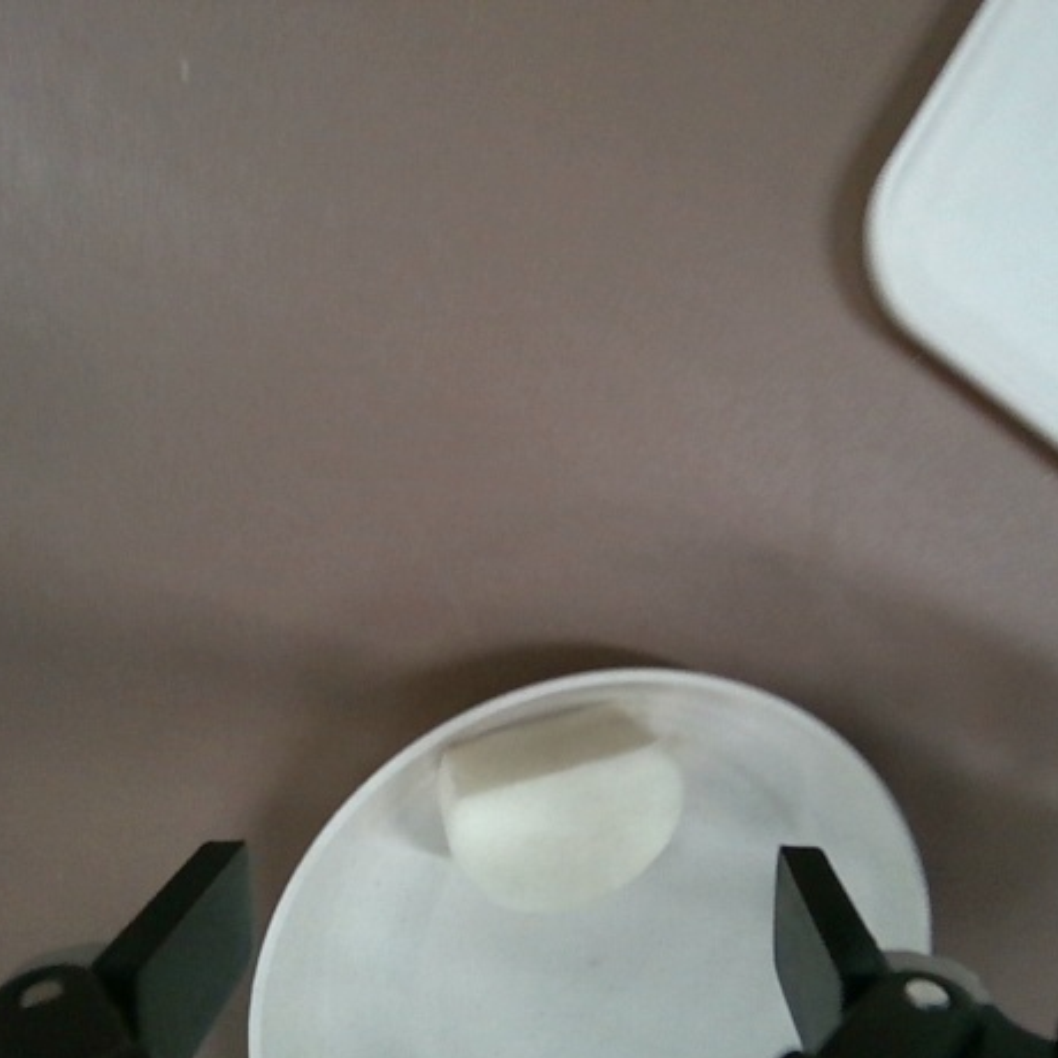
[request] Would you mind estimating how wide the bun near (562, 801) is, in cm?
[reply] 7.1 centimetres.
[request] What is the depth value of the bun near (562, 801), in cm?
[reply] 25.7 centimetres.
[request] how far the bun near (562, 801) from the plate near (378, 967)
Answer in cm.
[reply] 7.2 centimetres.
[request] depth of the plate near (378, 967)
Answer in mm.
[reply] 256 millimetres.
